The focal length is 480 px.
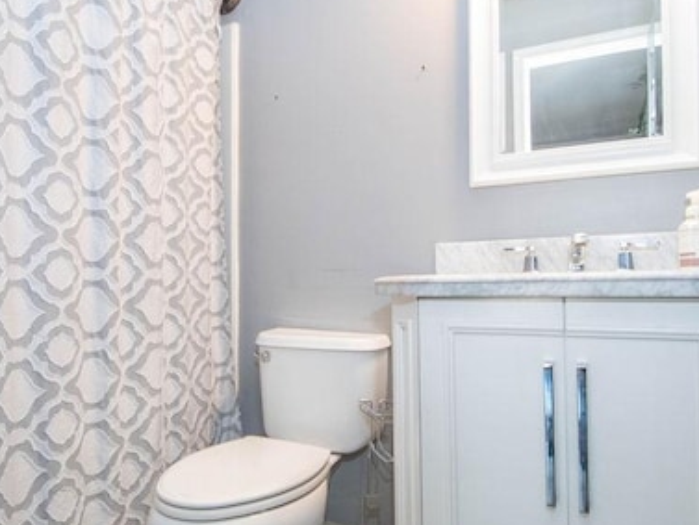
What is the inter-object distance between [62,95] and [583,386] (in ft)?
4.24

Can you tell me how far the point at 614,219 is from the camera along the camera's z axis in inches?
50.1

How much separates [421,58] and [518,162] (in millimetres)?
435

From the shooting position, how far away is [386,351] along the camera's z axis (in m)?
1.44

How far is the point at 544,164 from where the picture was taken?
1.34m

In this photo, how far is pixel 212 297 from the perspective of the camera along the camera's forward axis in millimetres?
1613

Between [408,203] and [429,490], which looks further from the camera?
[408,203]

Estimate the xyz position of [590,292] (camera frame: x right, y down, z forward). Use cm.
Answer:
(42, 5, 88)

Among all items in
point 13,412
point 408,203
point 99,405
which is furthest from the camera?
point 408,203

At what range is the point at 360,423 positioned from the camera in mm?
1382

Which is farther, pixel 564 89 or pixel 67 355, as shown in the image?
pixel 564 89

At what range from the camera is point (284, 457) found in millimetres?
1219

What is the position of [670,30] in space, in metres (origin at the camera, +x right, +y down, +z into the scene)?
(0.77, -0.56, 1.24)

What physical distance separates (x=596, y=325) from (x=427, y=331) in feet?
1.00

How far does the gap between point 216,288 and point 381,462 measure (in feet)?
2.55

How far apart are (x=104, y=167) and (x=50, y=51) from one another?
0.95 feet

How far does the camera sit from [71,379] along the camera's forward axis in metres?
1.12

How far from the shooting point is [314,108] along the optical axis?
1619 millimetres

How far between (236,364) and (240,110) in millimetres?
929

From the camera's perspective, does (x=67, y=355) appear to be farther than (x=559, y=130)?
No

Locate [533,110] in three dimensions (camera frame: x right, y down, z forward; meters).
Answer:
(0.49, -0.41, 1.36)

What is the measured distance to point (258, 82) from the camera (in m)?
1.72

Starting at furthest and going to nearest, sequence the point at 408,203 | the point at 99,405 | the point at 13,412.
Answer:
the point at 408,203 > the point at 99,405 > the point at 13,412
